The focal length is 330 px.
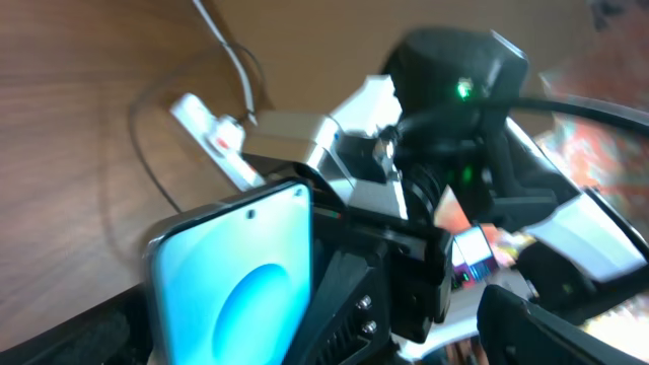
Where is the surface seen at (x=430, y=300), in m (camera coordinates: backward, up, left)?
(-0.158, -0.056, -0.051)

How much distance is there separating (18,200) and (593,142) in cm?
342.2

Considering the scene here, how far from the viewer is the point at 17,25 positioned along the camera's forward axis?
331mm

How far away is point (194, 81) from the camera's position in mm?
590

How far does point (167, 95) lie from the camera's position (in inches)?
19.90

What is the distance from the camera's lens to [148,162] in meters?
0.41

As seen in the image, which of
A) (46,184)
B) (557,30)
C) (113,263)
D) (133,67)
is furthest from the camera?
(557,30)

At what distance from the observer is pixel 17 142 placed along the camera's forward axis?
28.5 cm

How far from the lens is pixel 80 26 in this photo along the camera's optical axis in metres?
0.41

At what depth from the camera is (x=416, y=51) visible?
0.585ft

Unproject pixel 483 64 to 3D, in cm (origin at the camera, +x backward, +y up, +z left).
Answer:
(-17.1, 6.2, -8.3)

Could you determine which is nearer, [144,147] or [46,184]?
[46,184]

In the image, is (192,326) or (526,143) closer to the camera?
(192,326)

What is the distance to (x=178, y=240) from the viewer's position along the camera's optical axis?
7.2cm

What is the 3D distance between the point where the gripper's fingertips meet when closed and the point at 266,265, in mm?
21

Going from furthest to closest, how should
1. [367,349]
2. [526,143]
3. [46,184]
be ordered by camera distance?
[46,184] → [526,143] → [367,349]

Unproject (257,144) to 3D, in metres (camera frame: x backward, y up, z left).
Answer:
(-0.141, 0.017, 0.029)

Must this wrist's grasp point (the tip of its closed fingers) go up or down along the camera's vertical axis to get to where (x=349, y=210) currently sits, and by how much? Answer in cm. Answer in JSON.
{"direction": "up", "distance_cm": 2.0}

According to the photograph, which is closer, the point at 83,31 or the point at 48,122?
the point at 48,122

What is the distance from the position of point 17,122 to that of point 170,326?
0.34 meters

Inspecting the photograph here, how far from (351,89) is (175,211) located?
1.962ft

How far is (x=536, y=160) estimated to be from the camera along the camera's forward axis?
0.23 metres

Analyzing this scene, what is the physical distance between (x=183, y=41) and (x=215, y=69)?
0.09 m

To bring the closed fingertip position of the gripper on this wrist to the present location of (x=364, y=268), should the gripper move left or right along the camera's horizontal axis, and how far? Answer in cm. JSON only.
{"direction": "right", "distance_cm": 1.8}

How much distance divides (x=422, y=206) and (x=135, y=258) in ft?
0.98

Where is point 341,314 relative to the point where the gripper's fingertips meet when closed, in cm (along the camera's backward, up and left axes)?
(-3.7, -1.9, -0.7)

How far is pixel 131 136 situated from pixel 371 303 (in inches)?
15.19
